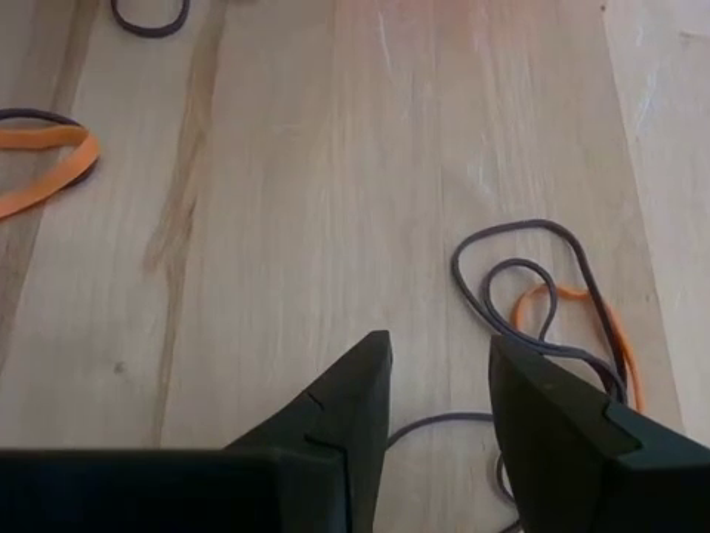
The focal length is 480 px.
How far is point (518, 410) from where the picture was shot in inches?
3.31

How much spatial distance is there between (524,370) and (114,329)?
131 millimetres

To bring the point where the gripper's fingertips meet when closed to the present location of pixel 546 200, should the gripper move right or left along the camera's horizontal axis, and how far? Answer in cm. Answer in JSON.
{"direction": "right", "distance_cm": 6.1}

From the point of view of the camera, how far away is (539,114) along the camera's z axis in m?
0.214

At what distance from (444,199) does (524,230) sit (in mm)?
36

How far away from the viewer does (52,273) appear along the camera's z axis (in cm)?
16.4

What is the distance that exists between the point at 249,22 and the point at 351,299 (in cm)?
12.8

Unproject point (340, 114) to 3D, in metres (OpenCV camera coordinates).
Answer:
(-0.005, -0.062, 0.199)

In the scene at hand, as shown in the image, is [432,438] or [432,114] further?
[432,114]

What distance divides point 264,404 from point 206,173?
8.6 centimetres

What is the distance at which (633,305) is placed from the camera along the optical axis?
187 millimetres

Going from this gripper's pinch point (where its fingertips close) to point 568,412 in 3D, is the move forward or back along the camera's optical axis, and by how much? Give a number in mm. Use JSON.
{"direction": "back", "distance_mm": 41}

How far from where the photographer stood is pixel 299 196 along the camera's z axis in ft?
0.605

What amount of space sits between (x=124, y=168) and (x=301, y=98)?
0.071m

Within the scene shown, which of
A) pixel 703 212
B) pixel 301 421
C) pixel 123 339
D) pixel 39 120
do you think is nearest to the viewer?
pixel 301 421

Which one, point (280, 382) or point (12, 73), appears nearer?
point (280, 382)

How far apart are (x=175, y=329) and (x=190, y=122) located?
80mm

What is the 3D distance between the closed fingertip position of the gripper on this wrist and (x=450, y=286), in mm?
75

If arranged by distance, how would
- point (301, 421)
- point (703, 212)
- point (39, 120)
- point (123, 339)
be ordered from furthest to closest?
1. point (703, 212)
2. point (39, 120)
3. point (123, 339)
4. point (301, 421)

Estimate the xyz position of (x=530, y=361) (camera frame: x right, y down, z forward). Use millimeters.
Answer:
(33, 18, 87)

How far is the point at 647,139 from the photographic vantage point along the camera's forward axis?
21.8 centimetres

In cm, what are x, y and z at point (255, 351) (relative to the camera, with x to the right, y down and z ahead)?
(-3.3, 2.8, 16.3)

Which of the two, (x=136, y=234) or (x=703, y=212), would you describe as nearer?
(x=136, y=234)

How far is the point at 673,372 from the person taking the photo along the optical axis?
0.179 metres

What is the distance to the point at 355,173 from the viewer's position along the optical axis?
0.191m

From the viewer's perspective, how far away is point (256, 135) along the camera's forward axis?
0.626ft

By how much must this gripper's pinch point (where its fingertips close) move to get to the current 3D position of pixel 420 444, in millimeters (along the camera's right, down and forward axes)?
(1, 41, 52)
